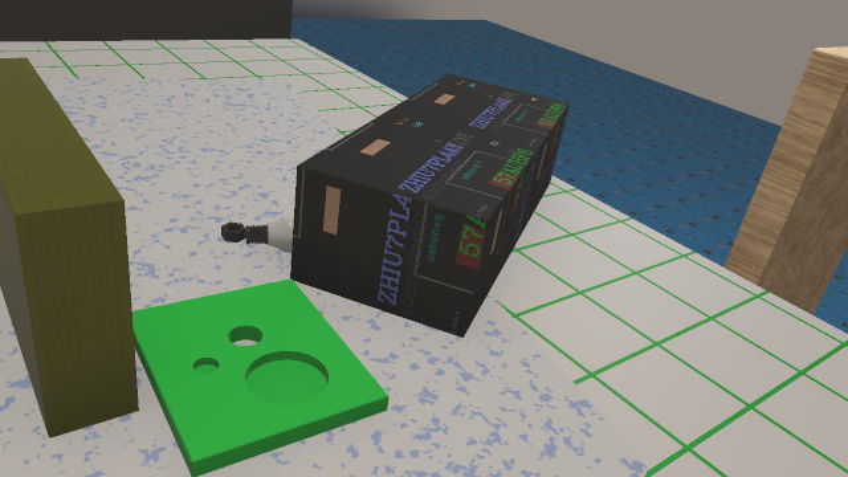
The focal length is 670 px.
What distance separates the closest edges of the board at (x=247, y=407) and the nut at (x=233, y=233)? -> About 6.0 centimetres.
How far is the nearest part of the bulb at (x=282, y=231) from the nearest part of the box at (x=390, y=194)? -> About 0.6 centimetres.
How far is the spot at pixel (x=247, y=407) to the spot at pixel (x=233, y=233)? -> About 15.2 centimetres.
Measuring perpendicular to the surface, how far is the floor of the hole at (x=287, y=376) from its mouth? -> About 0.5 centimetres.
